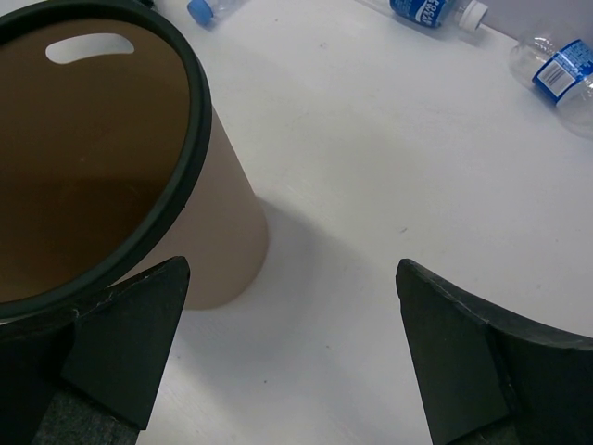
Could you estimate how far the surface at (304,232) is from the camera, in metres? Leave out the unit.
0.420
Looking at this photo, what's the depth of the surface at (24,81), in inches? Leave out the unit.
9.9
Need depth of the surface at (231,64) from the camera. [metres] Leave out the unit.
0.502
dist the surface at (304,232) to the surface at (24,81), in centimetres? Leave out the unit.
28.1
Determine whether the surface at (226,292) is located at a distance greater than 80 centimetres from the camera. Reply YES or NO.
NO
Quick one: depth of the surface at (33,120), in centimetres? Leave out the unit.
26.9
